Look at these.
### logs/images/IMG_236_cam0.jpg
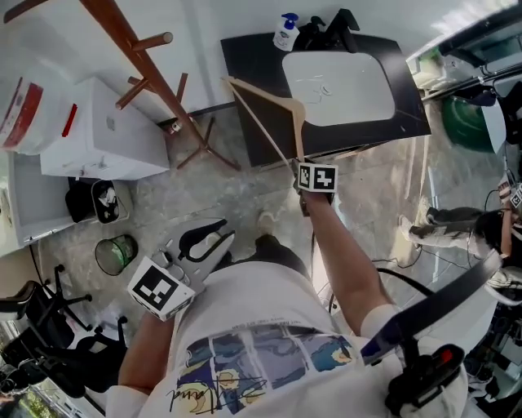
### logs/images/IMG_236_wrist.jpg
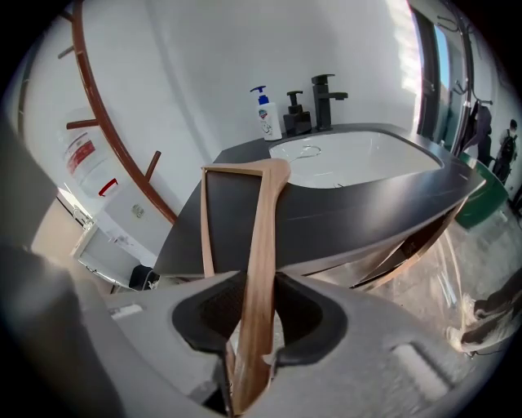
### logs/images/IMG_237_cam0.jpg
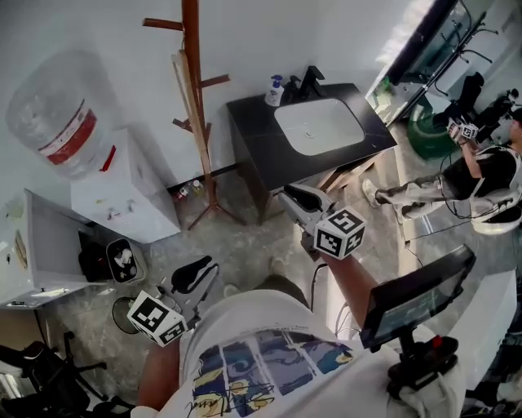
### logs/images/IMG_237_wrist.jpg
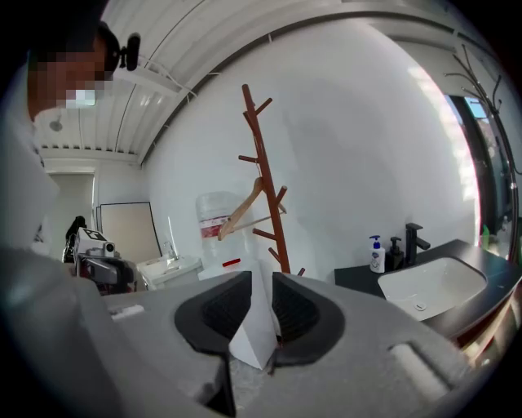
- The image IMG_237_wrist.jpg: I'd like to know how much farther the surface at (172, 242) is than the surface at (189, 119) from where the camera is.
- 30.5 cm
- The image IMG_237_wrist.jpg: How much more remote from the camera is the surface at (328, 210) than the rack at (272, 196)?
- 15.5 cm
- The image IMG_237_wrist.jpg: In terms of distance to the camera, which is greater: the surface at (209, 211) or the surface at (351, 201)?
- The surface at (209, 211)
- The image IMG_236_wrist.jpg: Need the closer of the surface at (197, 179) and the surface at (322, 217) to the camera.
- The surface at (322, 217)
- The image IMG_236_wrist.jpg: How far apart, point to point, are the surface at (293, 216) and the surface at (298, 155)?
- 27.4 cm
